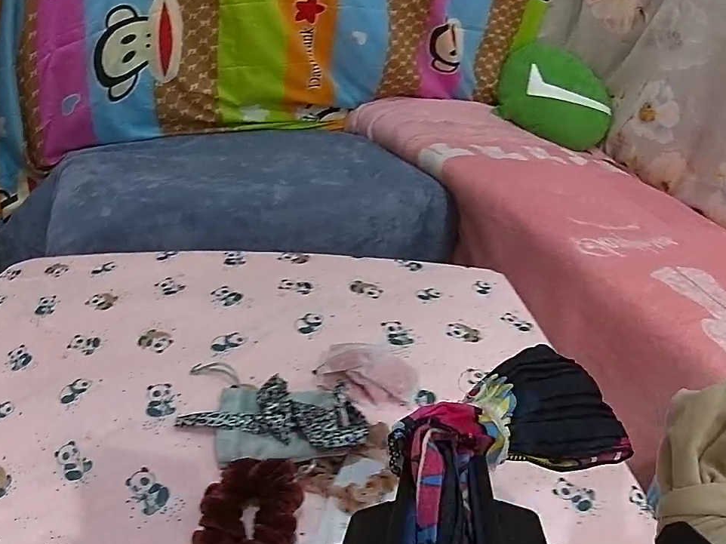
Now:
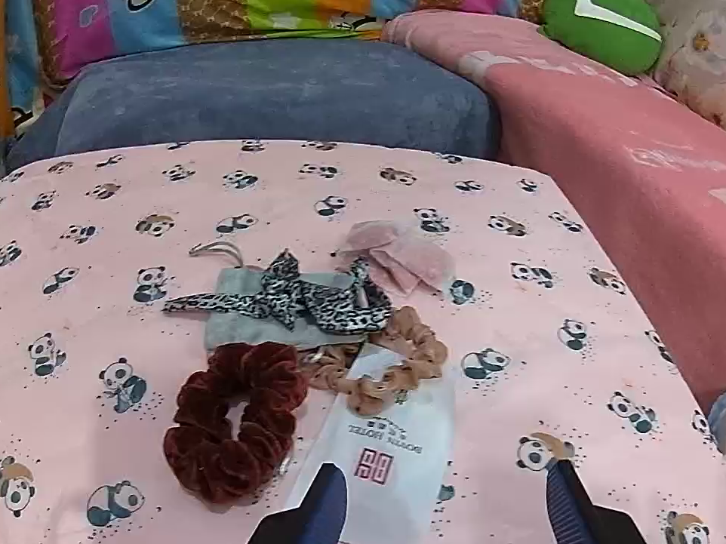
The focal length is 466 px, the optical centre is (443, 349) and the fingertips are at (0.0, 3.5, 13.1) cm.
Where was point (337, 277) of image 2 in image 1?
[320, 395]
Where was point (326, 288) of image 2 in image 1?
[313, 408]
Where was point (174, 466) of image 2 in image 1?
out of view
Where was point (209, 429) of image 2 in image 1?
[230, 531]
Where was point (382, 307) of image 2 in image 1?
[361, 425]
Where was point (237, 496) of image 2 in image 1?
out of view
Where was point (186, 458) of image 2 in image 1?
out of view
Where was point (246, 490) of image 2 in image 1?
out of view
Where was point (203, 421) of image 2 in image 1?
[224, 524]
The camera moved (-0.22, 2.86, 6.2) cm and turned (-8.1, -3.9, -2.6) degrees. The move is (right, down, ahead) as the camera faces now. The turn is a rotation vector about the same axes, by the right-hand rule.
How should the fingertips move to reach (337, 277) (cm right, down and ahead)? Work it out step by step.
Same point in image 1: (320, 395)
Lens distortion: too large to triangulate
Depth ≈ 29.9 cm
Right of the camera ≈ -7.0 cm
Down from the camera ≈ -4.7 cm
Offset = (right, down, depth) - fingertips = (-7.0, -4.7, 29.9) - (0.0, 3.5, 13.1) = (-7.0, -8.2, 16.8) cm
Between the fingers? no
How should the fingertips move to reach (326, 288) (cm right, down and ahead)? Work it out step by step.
Same point in image 1: (313, 408)
Lens distortion: too large to triangulate
Depth ≈ 27.5 cm
Right of the camera ≈ -7.1 cm
Down from the camera ≈ -3.7 cm
Offset = (right, down, depth) - fingertips = (-7.1, -3.7, 27.5) - (0.0, 3.5, 13.1) = (-7.1, -7.2, 14.4) cm
Between the fingers? no
